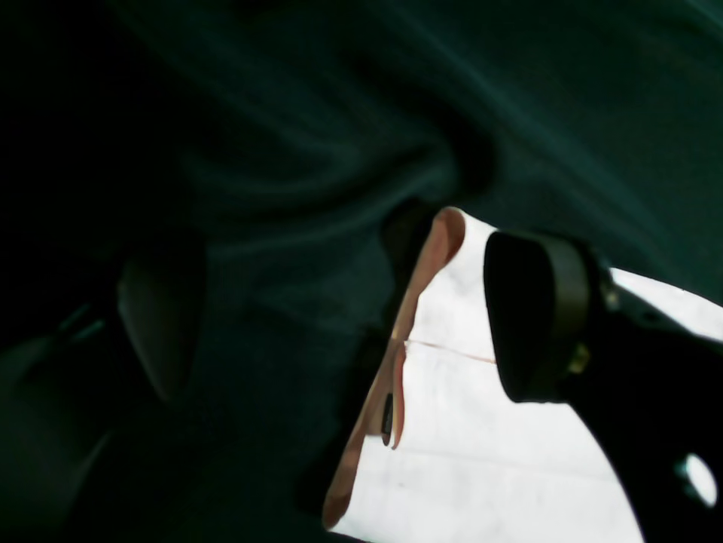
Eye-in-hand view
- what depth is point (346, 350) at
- Roughly 21 centimeters
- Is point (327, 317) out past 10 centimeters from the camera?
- Yes
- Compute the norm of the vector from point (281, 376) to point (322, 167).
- Roughly 11 centimeters
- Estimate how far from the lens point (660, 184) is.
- Roughly 26 centimeters
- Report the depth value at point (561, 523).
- Roughly 25 centimeters
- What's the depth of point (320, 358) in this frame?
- Roughly 21 centimeters
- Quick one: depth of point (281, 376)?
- Roughly 21 centimeters
